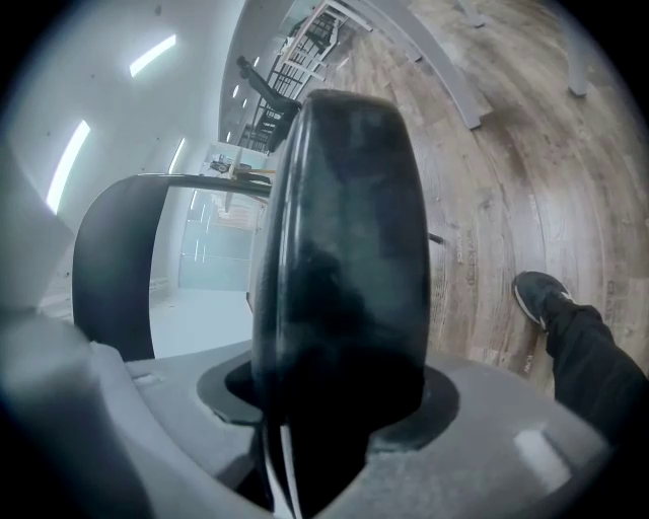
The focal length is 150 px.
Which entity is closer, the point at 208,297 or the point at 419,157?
the point at 419,157

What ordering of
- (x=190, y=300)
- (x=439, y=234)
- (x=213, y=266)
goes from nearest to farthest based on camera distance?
(x=439, y=234), (x=190, y=300), (x=213, y=266)

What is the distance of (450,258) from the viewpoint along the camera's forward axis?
43.0 cm

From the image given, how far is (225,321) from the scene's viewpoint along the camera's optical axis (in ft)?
8.008

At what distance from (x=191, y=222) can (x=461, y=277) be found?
5.792 metres

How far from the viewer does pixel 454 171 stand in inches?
15.84

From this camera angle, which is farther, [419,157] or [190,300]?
[190,300]

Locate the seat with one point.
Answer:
(346, 233)

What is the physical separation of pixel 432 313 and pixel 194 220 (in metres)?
5.725

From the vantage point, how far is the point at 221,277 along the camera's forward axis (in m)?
4.230

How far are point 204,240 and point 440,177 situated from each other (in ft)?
17.958

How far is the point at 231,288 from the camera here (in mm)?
4402

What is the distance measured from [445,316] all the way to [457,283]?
12.0 cm

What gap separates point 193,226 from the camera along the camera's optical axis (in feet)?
12.265

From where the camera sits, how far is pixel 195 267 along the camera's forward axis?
3.776 meters

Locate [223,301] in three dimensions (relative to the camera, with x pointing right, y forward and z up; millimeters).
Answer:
(-2891, 3720, -1134)

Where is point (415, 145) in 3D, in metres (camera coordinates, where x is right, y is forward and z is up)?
(0.394, 0.531, 0.519)

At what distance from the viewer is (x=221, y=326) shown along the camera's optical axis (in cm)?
218.1
